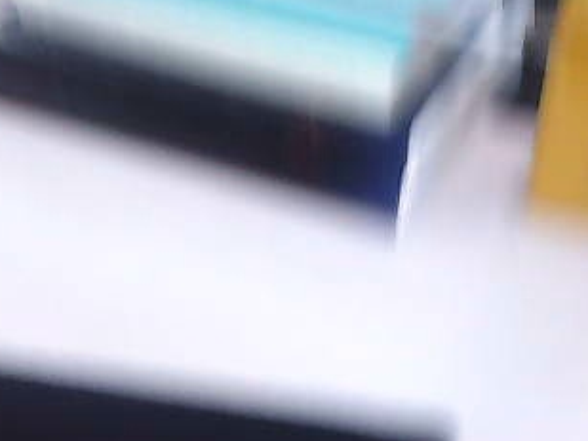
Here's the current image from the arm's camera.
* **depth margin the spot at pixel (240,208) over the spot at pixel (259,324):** 7 centimeters
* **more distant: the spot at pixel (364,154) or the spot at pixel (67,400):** the spot at pixel (364,154)
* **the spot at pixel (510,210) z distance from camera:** 44 centimeters
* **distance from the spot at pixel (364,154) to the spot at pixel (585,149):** 11 centimeters
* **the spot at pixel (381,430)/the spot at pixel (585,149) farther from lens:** the spot at pixel (585,149)
